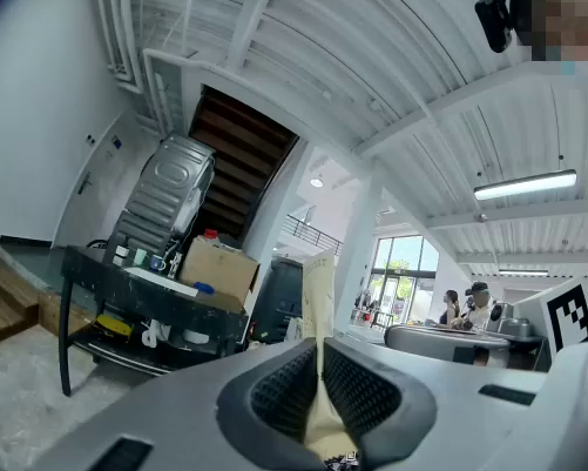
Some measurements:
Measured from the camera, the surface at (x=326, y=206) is 3.59m away.
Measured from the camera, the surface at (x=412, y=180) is 2.09m away.
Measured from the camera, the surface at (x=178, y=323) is 0.71m away.
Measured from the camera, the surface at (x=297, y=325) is 1.28m away.
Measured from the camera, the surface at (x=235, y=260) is 1.31m away.
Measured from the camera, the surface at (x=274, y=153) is 2.25m away.
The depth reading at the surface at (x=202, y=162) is 1.51m.
